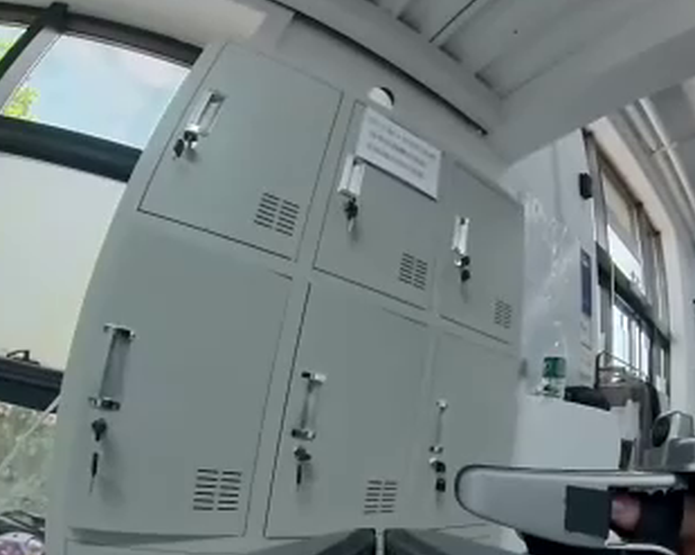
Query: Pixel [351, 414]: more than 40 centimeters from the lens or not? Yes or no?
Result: Yes.
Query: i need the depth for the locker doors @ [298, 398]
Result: It's roughly 51.0 centimeters from the lens.
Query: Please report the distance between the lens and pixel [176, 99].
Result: It's roughly 55.9 centimeters from the lens.
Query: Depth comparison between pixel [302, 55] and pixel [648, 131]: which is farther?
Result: It would be pixel [648, 131].
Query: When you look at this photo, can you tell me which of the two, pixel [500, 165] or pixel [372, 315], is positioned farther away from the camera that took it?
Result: Pixel [500, 165] is the more distant one.
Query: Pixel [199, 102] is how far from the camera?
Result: Pixel [199, 102] sits about 57.6 centimeters away.
